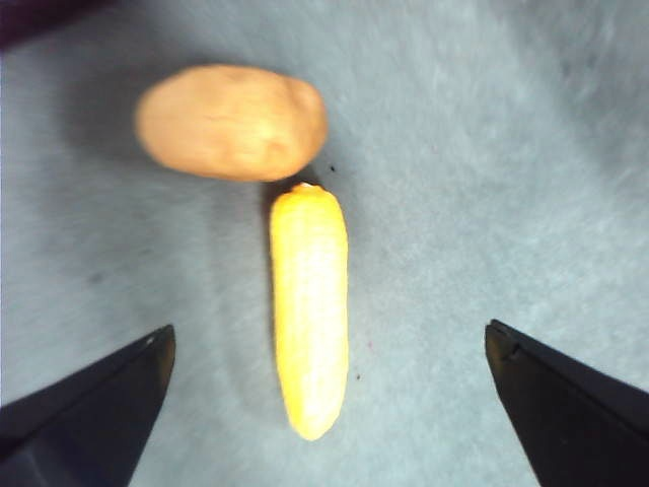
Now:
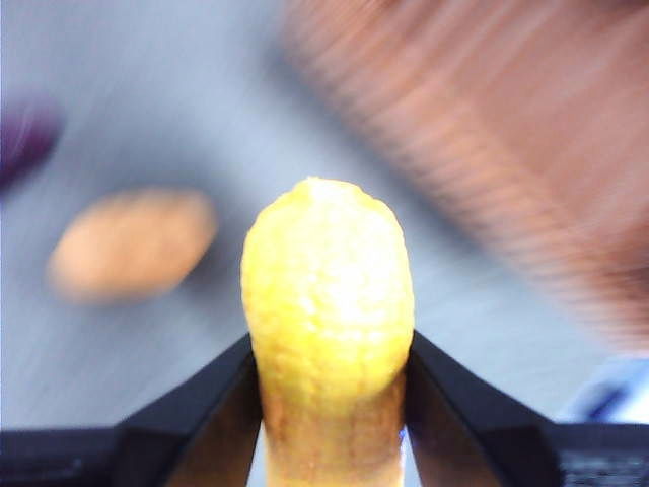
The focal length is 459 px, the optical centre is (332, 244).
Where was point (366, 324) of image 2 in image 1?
moved
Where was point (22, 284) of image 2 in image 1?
[77, 152]
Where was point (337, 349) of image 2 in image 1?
moved
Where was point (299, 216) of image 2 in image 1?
moved
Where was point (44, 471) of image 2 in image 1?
on the gripper
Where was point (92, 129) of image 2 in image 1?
out of view
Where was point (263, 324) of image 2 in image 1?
moved
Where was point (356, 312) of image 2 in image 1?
moved
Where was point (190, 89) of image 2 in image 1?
out of view
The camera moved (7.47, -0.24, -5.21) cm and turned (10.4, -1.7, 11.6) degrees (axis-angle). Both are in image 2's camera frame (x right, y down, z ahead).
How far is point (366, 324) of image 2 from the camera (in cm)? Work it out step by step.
Same point in image 1: it moved, so can't triangulate
Depth ≈ 10.9 cm
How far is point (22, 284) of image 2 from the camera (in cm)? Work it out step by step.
Same point in image 1: (77, 152)
Lens distortion: small
Without the rotation = (77, 152) rotated by (-10.4, 1.7, -11.6) degrees = (92, 287)
Disparity in x = 92 − 22 = 70 px
Pixels from centre = 92 − 332 = -240 px
Depth = (focal length × move right − pixels from centre × move ahead) / disparity = (459 × 7.47 − (-240) × (-5.21)) / 70 = (3428.73 − 1250.4) / 70 = 2178.33 / 70 = 31.1 cm
